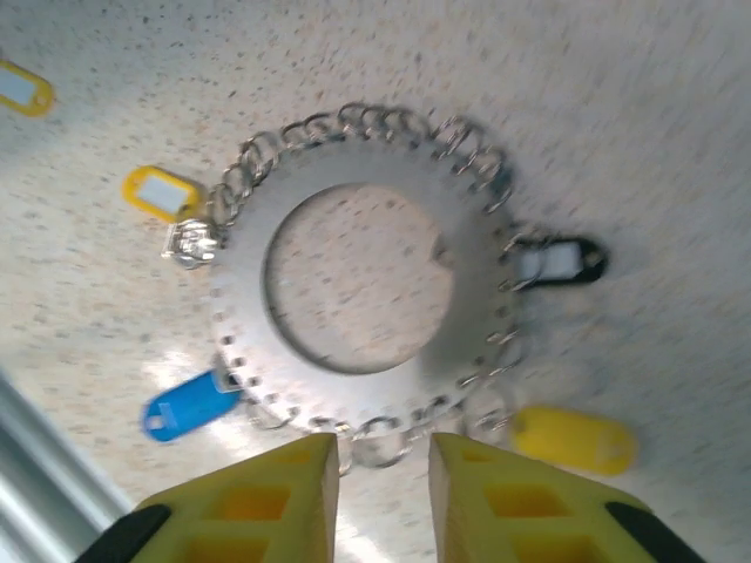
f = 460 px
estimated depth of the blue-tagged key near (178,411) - 210 mm
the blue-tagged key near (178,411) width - 21 mm
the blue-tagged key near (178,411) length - 41 mm
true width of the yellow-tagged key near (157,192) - 22 mm
